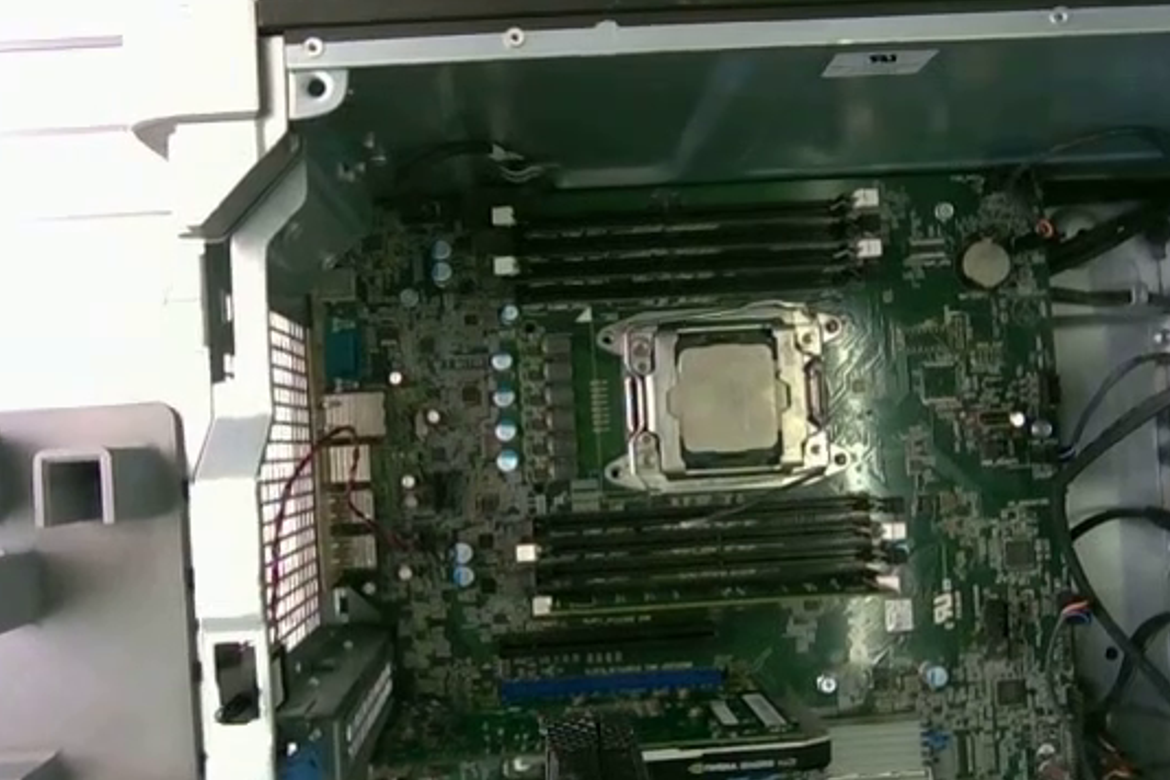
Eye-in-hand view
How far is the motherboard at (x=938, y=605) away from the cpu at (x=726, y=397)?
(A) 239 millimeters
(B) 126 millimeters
B
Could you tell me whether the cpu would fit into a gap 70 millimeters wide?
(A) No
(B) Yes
B
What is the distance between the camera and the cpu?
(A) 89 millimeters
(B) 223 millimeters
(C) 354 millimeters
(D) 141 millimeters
C
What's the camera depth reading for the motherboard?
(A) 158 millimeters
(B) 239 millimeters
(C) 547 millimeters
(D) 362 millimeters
D
